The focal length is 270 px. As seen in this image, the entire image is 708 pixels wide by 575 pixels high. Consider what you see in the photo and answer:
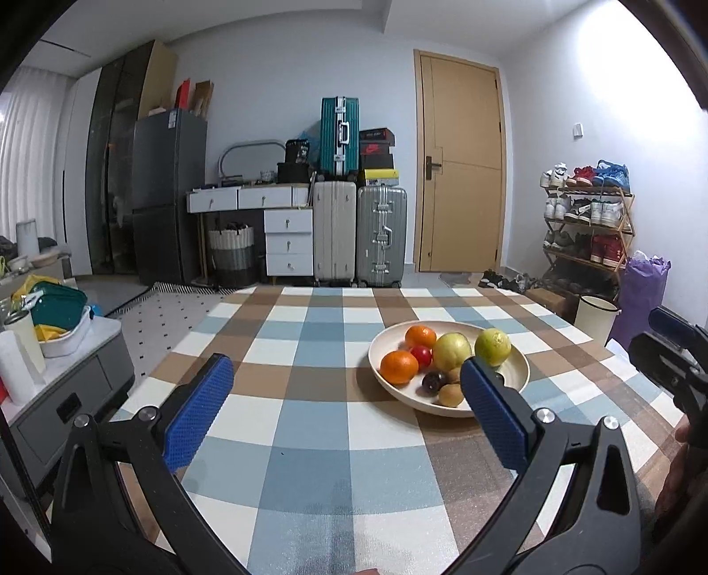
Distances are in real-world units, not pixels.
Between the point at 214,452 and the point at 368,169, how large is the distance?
1.958 metres

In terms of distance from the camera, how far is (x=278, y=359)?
32.8 centimetres

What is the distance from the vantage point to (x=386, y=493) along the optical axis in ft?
0.494

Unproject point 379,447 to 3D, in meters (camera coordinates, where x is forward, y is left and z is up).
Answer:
(0.197, -0.027, -0.145)

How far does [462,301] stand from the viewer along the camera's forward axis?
546mm

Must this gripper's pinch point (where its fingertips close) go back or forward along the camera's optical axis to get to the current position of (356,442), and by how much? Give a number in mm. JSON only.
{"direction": "forward", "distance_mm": 73}

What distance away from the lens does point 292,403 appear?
0.251m

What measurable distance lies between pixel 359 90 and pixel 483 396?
100.83 inches

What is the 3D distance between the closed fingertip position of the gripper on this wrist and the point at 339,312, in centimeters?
35.1

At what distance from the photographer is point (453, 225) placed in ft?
7.827

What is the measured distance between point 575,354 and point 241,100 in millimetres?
2752

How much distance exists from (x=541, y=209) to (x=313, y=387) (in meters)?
2.406

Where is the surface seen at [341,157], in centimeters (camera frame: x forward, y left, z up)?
(177.6, 3.8, 83.2)

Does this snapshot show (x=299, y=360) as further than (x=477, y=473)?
Yes

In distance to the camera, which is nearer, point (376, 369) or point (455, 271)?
point (376, 369)

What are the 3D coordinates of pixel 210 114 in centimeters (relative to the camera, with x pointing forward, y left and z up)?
(199.2, 127.6, 152.2)

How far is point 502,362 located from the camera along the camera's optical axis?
11.08 inches

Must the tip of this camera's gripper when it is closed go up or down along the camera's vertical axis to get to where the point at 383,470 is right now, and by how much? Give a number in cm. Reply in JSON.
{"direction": "down", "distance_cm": 11.7}

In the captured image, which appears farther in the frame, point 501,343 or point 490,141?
point 490,141

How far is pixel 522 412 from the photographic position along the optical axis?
0.212 ft

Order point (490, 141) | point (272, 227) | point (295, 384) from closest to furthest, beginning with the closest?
point (295, 384)
point (272, 227)
point (490, 141)

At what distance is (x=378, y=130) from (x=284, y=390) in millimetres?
2028

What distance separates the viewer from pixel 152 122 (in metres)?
1.511

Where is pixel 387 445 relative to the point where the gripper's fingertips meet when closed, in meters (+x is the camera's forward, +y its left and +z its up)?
(0.069, -0.035, -0.110)

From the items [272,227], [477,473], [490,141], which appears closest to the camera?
[477,473]

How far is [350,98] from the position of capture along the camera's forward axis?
165.8cm

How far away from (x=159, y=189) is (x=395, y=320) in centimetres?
211.2
